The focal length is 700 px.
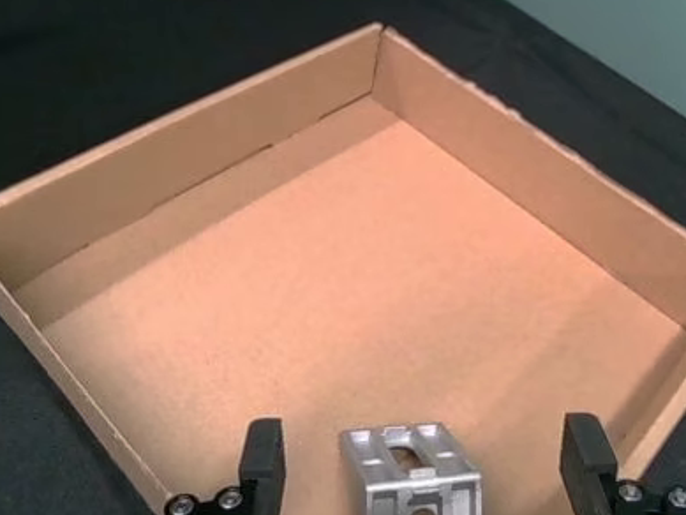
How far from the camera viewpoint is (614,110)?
371 mm

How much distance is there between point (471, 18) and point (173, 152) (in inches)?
8.84

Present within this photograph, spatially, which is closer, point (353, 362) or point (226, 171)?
point (353, 362)

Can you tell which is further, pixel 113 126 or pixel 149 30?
pixel 149 30

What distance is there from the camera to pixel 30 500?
214 millimetres

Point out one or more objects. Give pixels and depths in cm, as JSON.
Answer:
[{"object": "angle iron", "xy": [411, 496], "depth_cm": 19.6}]

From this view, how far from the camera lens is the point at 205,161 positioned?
28.9cm

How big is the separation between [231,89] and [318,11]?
13.9cm

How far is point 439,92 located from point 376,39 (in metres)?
0.041

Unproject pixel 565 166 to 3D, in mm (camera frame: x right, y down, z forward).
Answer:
(94, -38, 287)

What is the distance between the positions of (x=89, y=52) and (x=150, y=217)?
119mm

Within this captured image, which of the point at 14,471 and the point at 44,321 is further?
the point at 44,321

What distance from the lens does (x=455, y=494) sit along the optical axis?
0.649ft

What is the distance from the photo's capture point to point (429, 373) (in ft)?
0.840

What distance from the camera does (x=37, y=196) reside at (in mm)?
237

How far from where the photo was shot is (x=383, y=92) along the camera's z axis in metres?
0.341

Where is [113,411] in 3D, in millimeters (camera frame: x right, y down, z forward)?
(-74, 49, 232)

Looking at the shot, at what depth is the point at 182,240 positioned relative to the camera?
27.7cm
